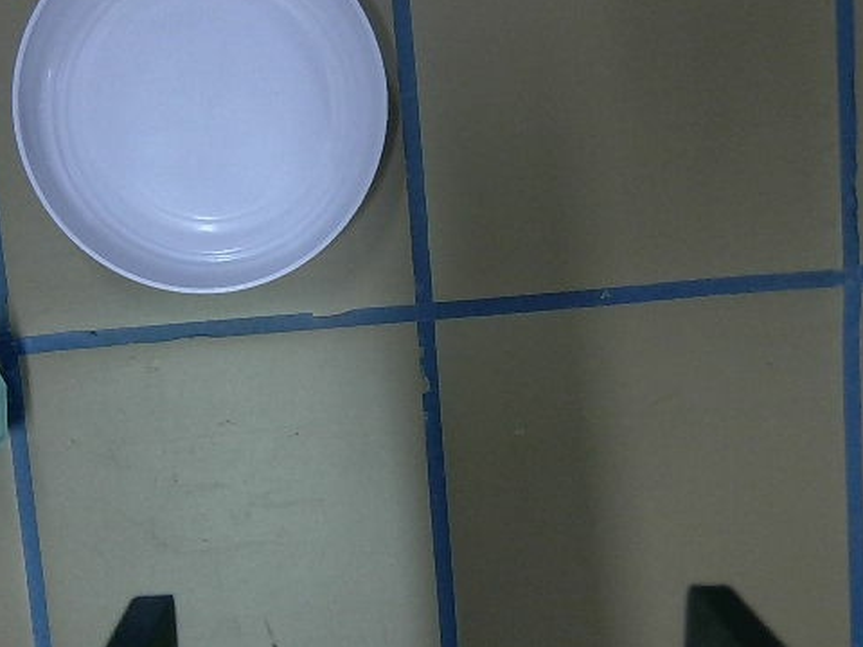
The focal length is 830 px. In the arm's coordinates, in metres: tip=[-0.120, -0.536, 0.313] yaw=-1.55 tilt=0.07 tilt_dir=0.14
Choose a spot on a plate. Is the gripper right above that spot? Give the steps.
Plate: at (202, 90)
Going straight down, the gripper lands at: (392, 385)
Error right in the image ≈ -0.103 m
Error up in the image ≈ 0.168 m
Image right, in the arm's axes = (cos(yaw), sin(yaw)) = (cos(-1.55), sin(-1.55)) = (0.021, -1.000)
Image up, in the arm's axes = (-sin(yaw), cos(yaw)) = (1.000, 0.021)
Move = error right · image right + error up · image up = -0.103 · (0.021, -1.000) + 0.168 · (1.000, 0.021) = (0.166, 0.107) m
Goal = tip + move = (-0.120, -0.536) + (0.166, 0.107) = (0.046, -0.429) m
Distance to move = √(0.166² + 0.107²) = 0.197 m
Lined up (within 0.02 m)? 0.197 ≥ 0.02, so no
